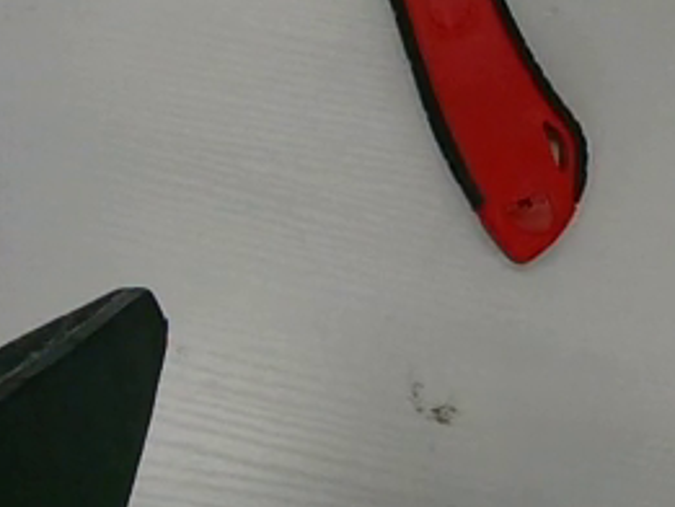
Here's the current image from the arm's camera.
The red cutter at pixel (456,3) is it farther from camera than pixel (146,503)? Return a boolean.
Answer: False
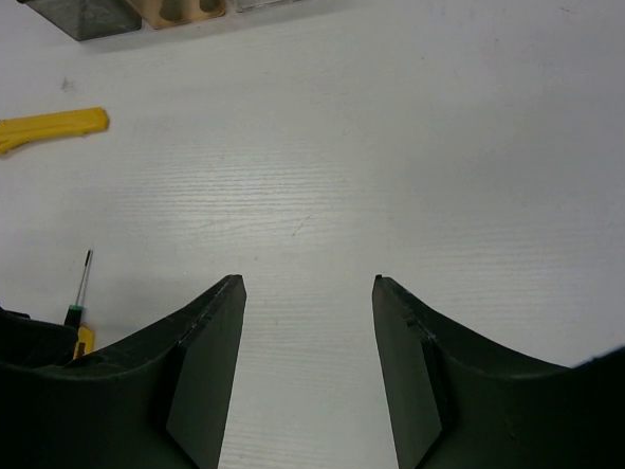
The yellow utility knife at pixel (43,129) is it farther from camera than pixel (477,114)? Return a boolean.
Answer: True
